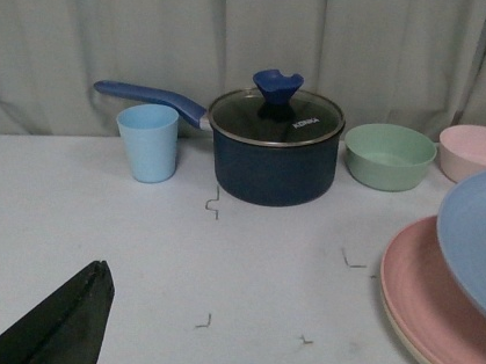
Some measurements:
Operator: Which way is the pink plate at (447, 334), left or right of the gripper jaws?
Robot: right
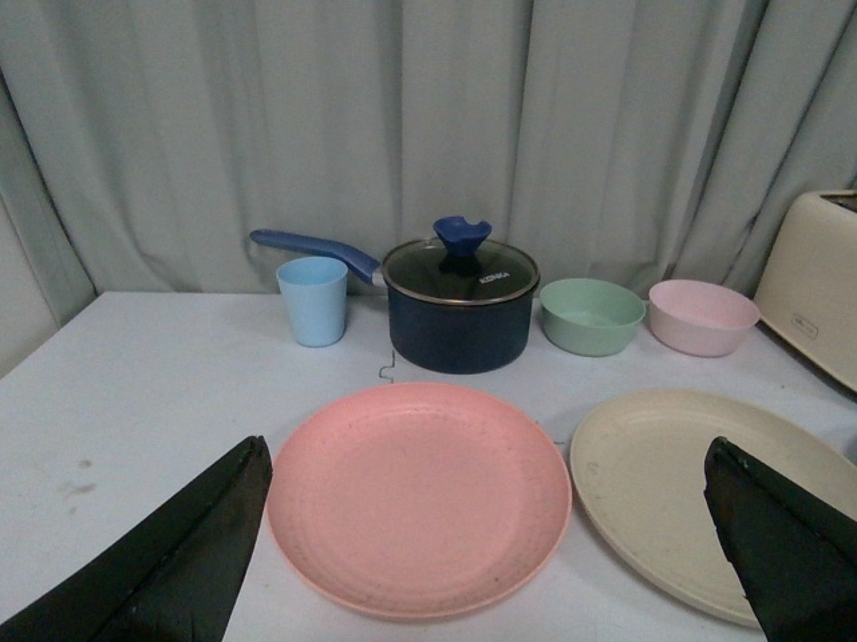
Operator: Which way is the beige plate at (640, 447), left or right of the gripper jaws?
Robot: right
